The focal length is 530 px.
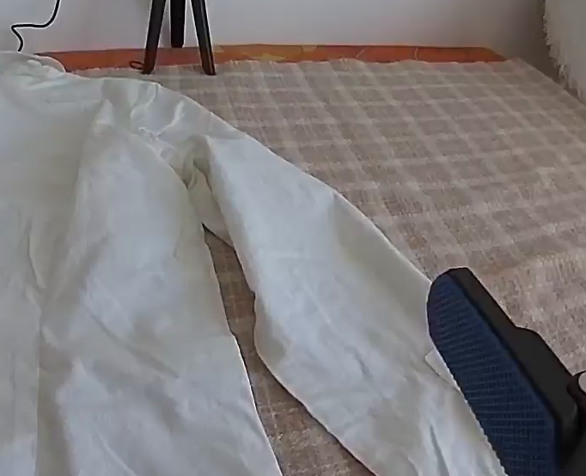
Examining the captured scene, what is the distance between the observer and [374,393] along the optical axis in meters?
0.262

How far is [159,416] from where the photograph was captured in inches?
9.31

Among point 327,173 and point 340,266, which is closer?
point 340,266

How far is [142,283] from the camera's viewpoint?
0.298m

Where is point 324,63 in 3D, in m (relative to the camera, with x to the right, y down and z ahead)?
(0.042, -0.212, 0.632)

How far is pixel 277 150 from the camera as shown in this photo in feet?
1.515

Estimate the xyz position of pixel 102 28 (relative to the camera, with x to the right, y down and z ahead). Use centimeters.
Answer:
(-24.1, -26.3, 61.0)

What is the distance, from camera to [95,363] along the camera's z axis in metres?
0.252

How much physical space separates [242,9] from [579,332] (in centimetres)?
55.3

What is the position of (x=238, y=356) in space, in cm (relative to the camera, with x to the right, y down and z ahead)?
(-2.6, 6.1, 26.9)

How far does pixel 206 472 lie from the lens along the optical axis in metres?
0.219

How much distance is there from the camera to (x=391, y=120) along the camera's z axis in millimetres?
532

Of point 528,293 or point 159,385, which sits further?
point 528,293

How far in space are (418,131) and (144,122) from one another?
0.265m

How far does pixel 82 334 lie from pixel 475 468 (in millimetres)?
210

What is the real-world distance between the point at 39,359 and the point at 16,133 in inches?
10.11

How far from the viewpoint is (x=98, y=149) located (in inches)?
14.54

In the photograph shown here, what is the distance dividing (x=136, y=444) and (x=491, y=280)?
0.251 metres

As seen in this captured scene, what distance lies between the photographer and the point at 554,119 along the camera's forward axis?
0.574m

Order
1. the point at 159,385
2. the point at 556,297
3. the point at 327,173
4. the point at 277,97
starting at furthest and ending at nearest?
the point at 277,97 > the point at 327,173 > the point at 556,297 > the point at 159,385

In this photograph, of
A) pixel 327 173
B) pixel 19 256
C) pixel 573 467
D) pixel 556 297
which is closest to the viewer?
pixel 573 467

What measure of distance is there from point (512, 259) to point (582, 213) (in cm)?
11.4
